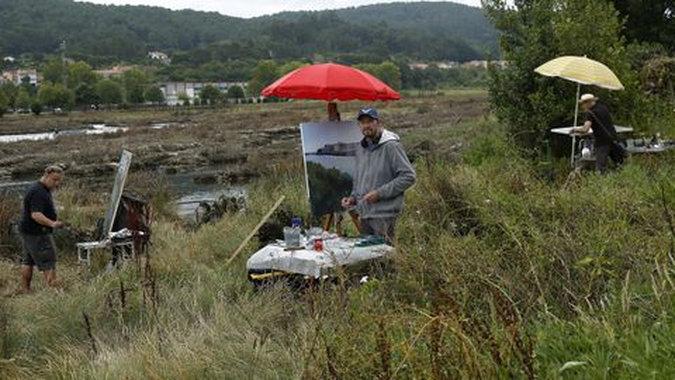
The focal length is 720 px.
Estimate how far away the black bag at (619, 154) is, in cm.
923.4
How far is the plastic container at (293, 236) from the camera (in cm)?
601.6
